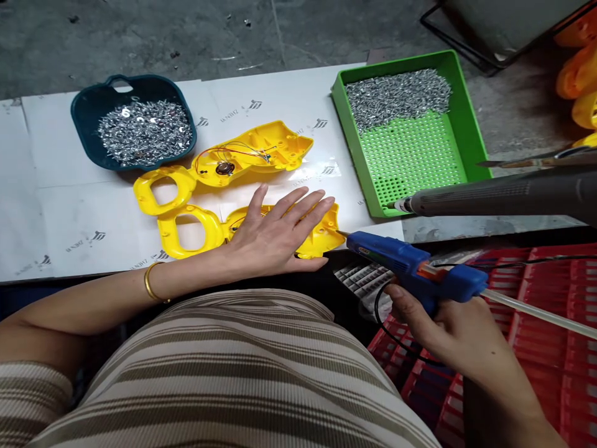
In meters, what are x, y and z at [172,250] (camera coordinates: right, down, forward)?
(-0.159, 0.043, 0.233)

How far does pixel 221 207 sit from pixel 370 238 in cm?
19.7

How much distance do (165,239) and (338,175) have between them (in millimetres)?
258

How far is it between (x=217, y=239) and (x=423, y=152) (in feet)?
1.034

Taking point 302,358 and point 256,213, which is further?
point 256,213

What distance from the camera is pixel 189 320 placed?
6.63 inches

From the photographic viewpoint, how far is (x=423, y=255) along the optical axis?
0.182 meters

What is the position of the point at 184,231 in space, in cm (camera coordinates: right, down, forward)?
(-16.3, 1.3, 26.6)

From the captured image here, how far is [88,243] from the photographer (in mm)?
250

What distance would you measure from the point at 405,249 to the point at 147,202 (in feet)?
0.943

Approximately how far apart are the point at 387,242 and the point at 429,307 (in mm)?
83

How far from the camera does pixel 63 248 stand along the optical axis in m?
0.247

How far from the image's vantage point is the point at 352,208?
29.9cm

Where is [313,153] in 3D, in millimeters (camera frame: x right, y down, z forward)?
(19, -131, 288)

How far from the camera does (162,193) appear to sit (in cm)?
26.1

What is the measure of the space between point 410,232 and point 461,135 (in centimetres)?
17.8

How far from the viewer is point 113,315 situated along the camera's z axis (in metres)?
0.177

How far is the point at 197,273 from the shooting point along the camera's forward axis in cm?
19.1

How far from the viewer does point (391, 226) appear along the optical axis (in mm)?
308
